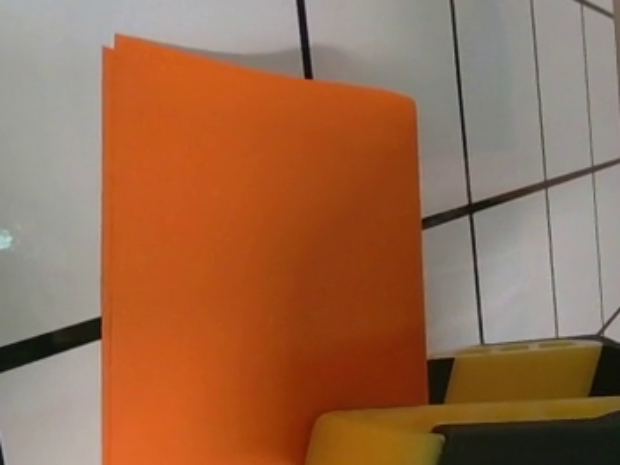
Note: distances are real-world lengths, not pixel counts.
The segment joining the spot at pixel x=129, y=196 and the spot at pixel x=476, y=180 has a length of 174 mm.
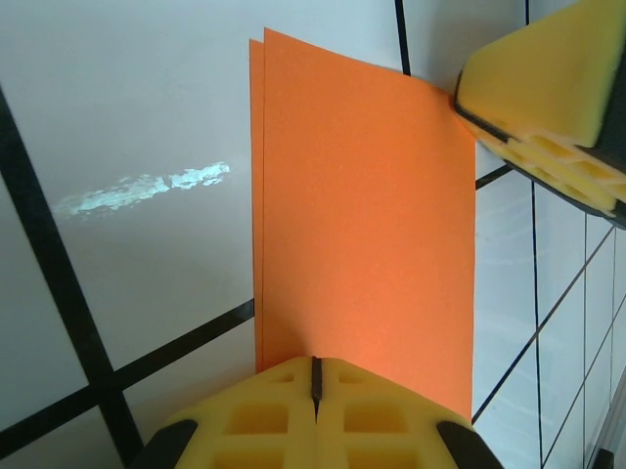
The segment joining the spot at pixel x=69, y=357 and the spot at pixel x=538, y=139 has a length of 115 mm.
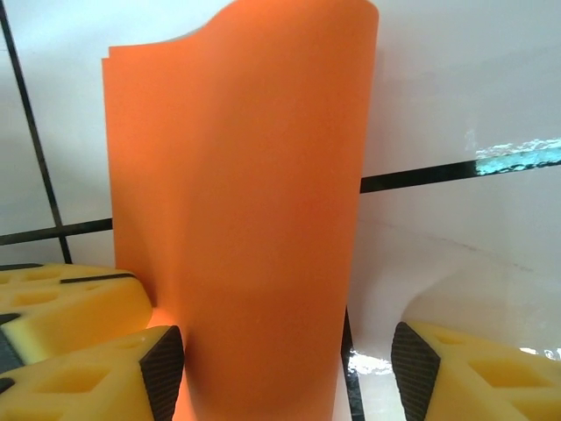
The segment joining the spot at pixel x=27, y=284 and the spot at pixel x=200, y=144 has a length of 67 mm.
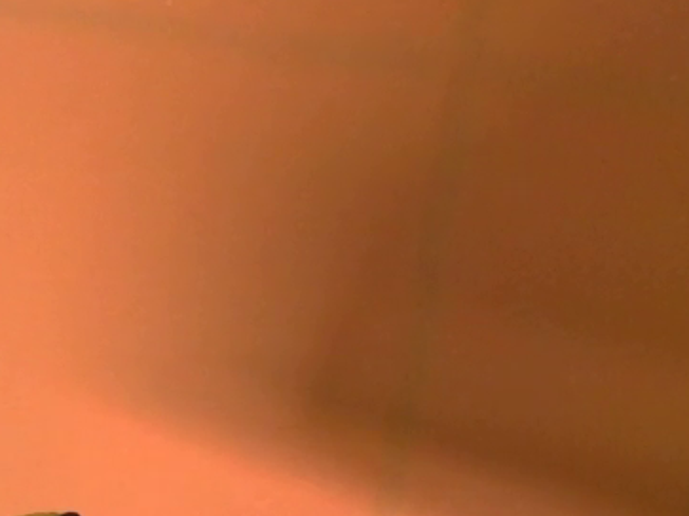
The segment joining the spot at pixel x=344, y=338 and the spot at pixel x=154, y=296 has a length of 35 mm.
